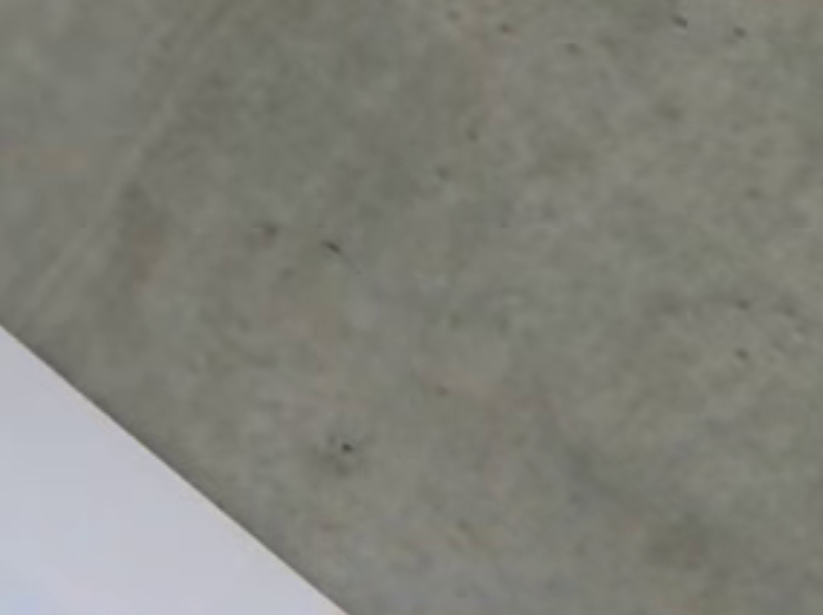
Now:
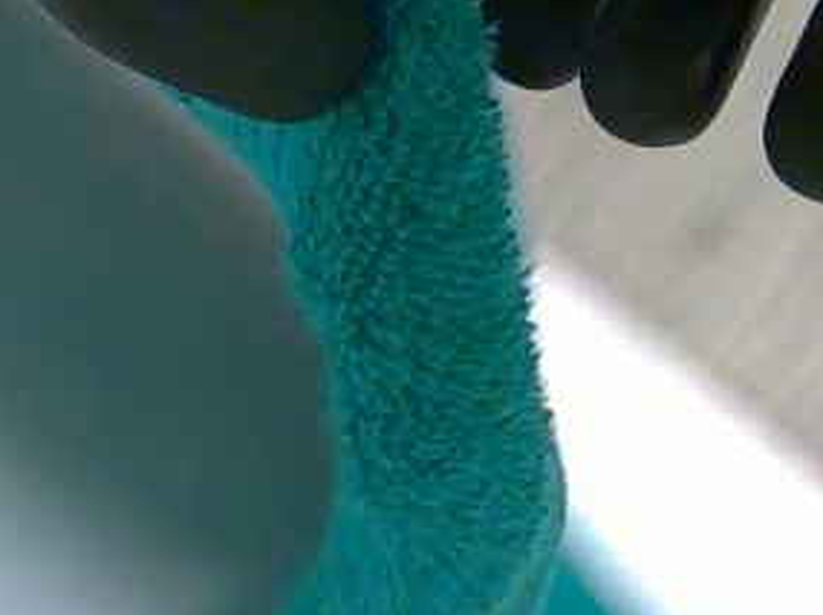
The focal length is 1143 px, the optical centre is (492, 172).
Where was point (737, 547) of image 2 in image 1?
out of view
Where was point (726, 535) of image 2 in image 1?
out of view
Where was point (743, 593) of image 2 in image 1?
out of view
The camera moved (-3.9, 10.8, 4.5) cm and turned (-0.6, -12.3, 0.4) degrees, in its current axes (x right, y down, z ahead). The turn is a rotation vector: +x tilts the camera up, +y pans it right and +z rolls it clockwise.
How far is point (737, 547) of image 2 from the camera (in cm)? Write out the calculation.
Same point in image 1: out of view, so can't triangulate
Depth: about 56.0 cm
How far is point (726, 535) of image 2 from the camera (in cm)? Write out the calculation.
Same point in image 1: out of view, so can't triangulate
Depth: about 56.1 cm
